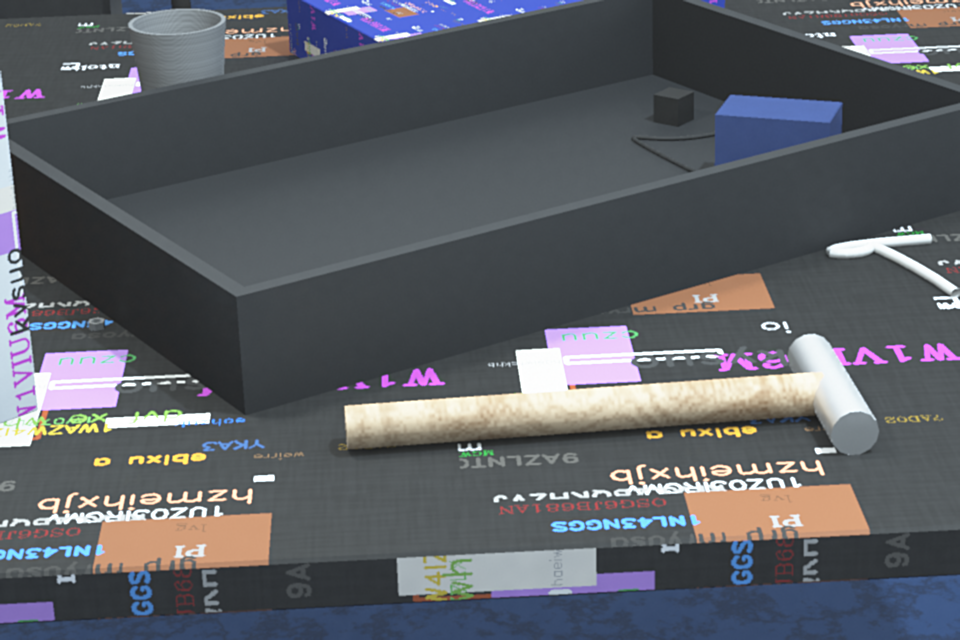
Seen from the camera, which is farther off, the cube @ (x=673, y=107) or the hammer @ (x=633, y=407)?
the cube
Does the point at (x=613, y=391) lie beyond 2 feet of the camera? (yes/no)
yes
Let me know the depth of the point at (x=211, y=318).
roughly 4.6 feet
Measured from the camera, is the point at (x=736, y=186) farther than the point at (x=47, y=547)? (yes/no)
yes
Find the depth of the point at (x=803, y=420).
roughly 4.5 feet
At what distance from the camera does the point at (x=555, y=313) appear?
roughly 4.9 feet
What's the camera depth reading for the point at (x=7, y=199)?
roughly 4.5 feet
